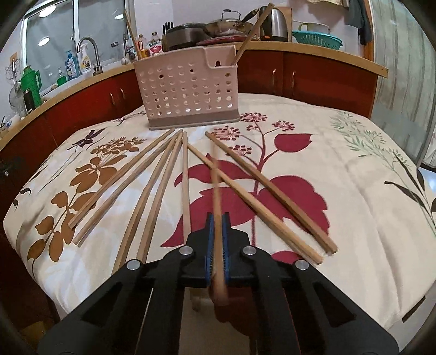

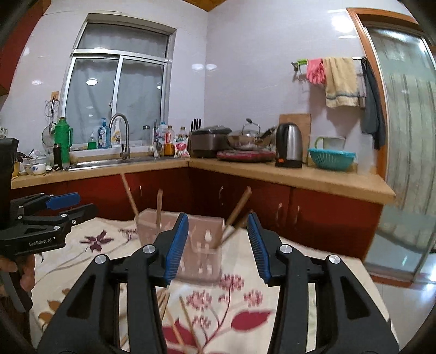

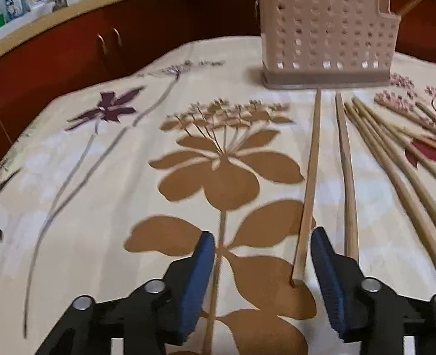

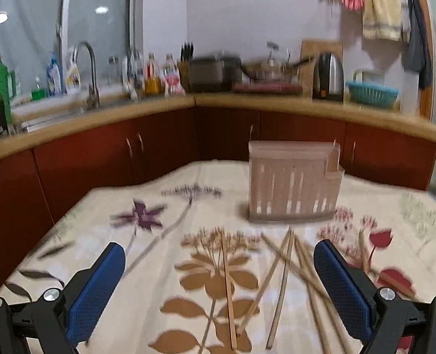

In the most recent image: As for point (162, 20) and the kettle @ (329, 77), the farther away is point (162, 20).
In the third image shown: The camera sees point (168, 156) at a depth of 23.1cm.
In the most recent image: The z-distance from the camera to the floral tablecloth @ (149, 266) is 34.6cm.
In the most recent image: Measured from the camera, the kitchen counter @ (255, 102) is 92.8cm away.
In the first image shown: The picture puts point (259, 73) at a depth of 59.5cm.
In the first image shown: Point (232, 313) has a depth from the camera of 8.3cm.
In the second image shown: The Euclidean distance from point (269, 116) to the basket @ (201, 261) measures 122.0cm.
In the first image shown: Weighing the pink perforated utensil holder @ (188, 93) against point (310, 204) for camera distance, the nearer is point (310, 204).
